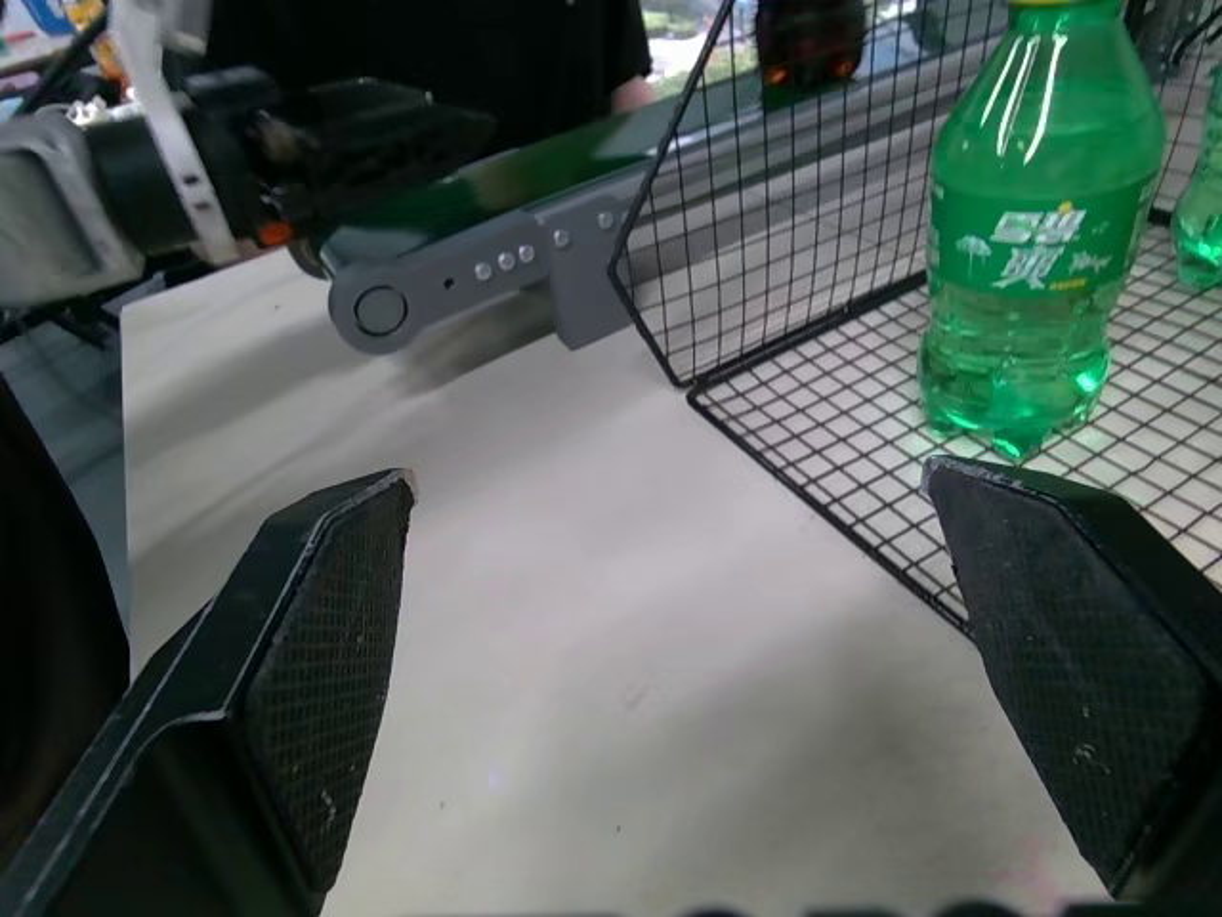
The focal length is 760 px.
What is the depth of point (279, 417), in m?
0.380
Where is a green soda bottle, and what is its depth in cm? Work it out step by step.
Location: (1032, 232)
Edge pixels: (929, 193), (1137, 249)
Apparent span = sqrt((1137 - 929)^2 + (249 - 193)^2) = 215 px
True span: about 6.0 cm
Distance from the camera = focal length * true span / apparent span = 760 * 6.0 / 215 = 21.2 cm
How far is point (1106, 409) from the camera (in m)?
0.275
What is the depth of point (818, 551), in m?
0.248
